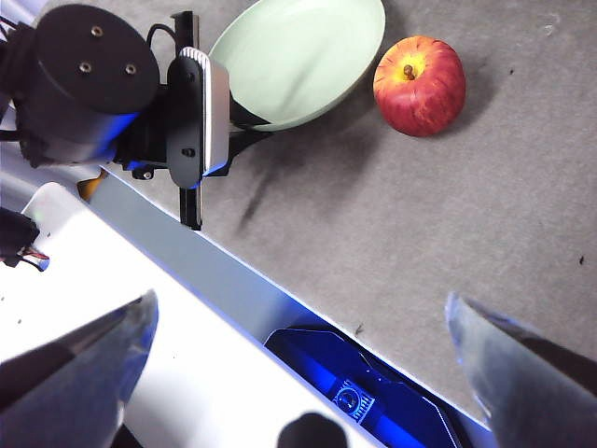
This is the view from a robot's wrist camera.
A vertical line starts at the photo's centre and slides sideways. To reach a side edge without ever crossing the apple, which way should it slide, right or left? left
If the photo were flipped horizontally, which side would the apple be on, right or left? left
